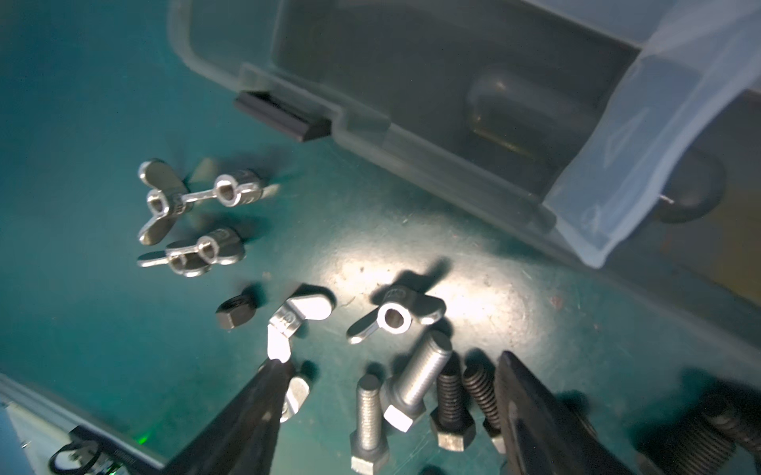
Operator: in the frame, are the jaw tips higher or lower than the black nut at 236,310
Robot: lower
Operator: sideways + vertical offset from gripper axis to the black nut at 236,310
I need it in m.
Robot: left by 0.093, down by 0.033
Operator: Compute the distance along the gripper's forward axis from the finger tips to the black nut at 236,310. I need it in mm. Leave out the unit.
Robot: 68
